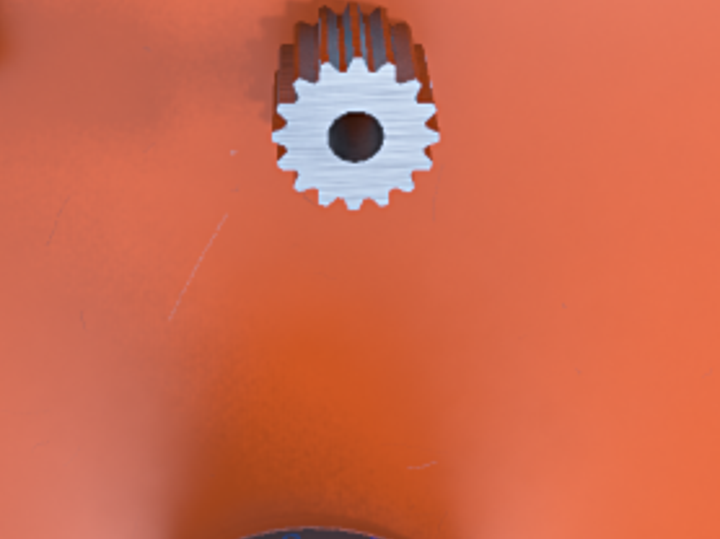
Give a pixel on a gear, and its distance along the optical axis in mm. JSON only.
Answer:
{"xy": [353, 79], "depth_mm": 193}

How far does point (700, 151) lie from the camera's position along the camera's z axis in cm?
22.8

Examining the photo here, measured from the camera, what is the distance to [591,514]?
0.899ft

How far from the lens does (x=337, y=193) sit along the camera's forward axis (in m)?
0.203

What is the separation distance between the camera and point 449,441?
0.858 ft

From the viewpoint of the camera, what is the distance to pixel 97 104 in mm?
218

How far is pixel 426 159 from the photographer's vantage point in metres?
0.200
